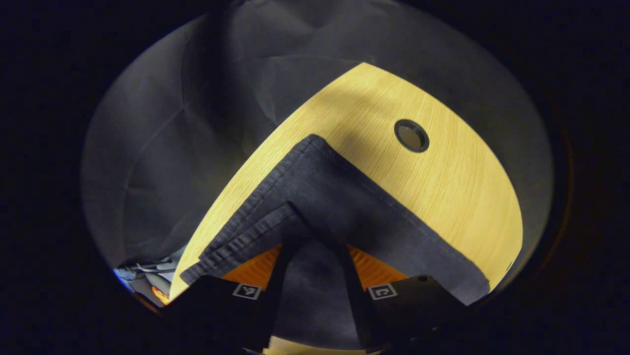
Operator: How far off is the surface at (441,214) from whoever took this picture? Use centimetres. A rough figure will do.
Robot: 16 cm
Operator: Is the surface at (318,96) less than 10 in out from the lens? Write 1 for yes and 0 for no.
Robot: 1
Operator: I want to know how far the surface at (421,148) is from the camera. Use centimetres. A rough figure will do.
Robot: 19 cm
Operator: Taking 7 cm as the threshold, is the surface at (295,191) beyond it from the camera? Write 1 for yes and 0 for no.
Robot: 1
